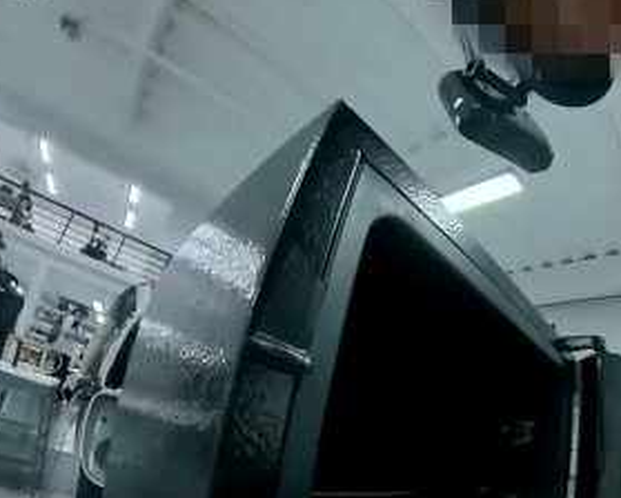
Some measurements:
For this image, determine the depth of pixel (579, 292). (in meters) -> 2.556
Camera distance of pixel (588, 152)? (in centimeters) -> 176.2
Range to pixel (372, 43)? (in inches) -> 75.0
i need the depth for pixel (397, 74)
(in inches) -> 79.0
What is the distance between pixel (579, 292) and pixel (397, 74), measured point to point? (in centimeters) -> 257.2
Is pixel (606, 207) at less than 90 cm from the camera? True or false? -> false
